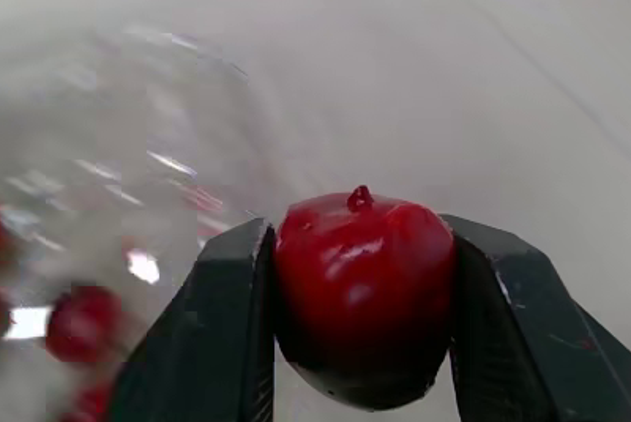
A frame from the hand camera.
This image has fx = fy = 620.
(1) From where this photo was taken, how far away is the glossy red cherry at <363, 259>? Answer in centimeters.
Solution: 7.8
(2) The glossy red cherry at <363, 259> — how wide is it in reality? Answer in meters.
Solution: 0.022
